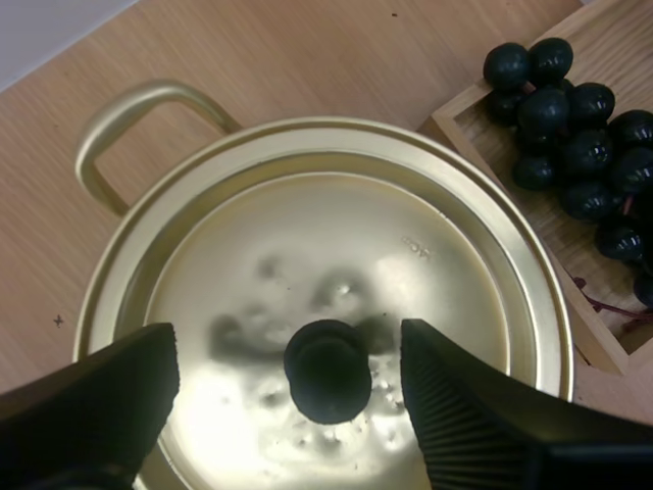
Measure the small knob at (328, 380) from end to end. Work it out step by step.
True span ≈ 3.0 cm
Edge pixels: (320, 320), (334, 422)
Apparent span = sqrt((334 - 320)^2 + (422 - 320)^2) = 103 px
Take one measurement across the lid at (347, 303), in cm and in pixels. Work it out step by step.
True span ≈ 16.6 cm
Edge pixels: (85, 303), (562, 303)
Apparent span = 562 - 85 = 477 px
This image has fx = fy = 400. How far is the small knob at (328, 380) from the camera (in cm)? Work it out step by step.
Depth = focal length * true span / apparent span = 400 * 3.0 / 103 = 11.7 cm
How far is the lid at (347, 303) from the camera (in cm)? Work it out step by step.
Depth = focal length * true span / apparent span = 400 * 16.6 / 477 = 13.9 cm
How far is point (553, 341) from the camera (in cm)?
14.1
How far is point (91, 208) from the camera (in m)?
0.21
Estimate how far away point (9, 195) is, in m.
0.21
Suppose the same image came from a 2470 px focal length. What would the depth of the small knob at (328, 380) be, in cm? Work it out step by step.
Depth = focal length * true span / apparent span = 2470 * 3.0 / 103 = 71.9 cm
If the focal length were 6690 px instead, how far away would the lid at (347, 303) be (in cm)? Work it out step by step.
Depth = focal length * true span / apparent span = 6690 * 16.6 / 477 = 232.8 cm
